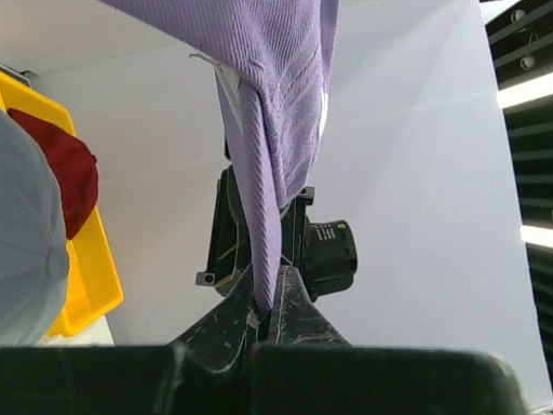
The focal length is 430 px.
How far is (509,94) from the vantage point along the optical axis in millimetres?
2603

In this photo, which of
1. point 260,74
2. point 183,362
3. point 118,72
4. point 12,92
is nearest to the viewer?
point 183,362

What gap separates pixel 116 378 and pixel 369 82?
0.956 m

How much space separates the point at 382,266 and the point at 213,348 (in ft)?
2.982

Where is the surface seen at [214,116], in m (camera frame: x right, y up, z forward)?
(-0.131, 0.192, 0.911)

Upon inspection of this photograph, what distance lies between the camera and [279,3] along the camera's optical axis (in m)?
0.115

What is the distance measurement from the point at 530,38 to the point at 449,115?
2.045 metres

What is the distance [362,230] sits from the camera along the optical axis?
933mm

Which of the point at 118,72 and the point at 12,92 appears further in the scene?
the point at 118,72

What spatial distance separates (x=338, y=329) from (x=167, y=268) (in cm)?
40.2

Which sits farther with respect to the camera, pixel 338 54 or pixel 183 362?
pixel 338 54

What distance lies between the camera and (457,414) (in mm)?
30

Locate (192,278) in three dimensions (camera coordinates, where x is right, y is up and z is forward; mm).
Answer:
(-181, -154, 922)

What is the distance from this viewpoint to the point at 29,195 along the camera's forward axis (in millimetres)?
174

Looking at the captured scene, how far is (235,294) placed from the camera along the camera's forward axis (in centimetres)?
11.1

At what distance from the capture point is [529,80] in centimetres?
242.9

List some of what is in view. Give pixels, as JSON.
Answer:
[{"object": "purple fabric", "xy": [266, 125]}]

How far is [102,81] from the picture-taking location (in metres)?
0.892
